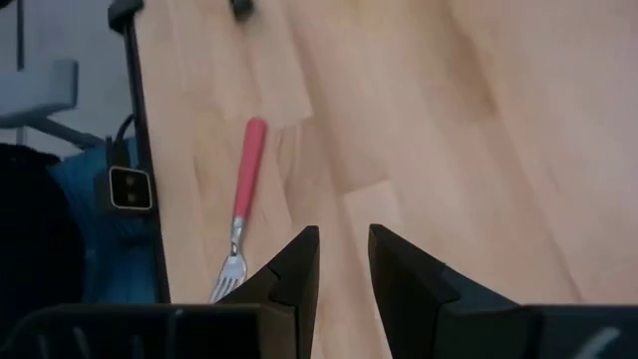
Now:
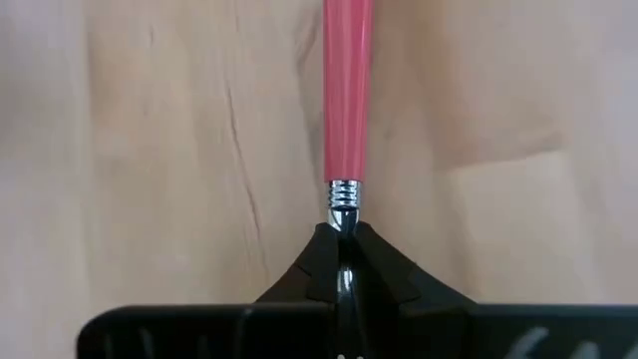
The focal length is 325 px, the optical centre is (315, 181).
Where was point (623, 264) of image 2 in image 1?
[417, 227]
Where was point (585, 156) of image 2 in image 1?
[399, 180]
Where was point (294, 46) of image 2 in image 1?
[275, 150]
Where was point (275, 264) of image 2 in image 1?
[276, 245]
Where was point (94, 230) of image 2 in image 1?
[207, 241]
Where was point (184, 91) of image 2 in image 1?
[234, 177]
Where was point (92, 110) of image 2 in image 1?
[200, 190]
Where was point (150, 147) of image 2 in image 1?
[224, 203]
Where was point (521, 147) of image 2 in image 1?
[371, 180]
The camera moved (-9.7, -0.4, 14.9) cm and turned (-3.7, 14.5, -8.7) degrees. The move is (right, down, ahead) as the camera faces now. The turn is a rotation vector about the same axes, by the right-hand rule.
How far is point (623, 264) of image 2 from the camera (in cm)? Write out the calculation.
Same point in image 1: (417, 227)
Lens distortion: small
Without the rotation = (417, 227) rotated by (3.7, -14.5, 8.7) degrees = (325, 212)
Disparity in x = 325 - 623 = -298 px
Pixels from centre = 325 - 315 = 10 px
Depth = (focal length * move right - pixels from centre * move ahead) / disparity = (325 * (-9.7) - 10 * 14.9) / (-298) = (-3152.5 - 149) / (-298) = -3301.5 / (-298) = 11.1 cm
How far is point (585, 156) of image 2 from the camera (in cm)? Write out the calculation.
Same point in image 1: (399, 180)
Lens distortion: small
Without the rotation = (399, 180) rotated by (3.7, -14.5, 8.7) degrees = (316, 166)
Disparity in x = 316 - 585 = -269 px
Pixels from centre = 316 - 315 = 1 px
Depth = (focal length * move right - pixels from centre * move ahead) / disparity = (325 * (-9.7) - 1 * 14.9) / (-269) = (-3152.5 - 14.9) / (-269) = -3167.4 / (-269) = 11.8 cm
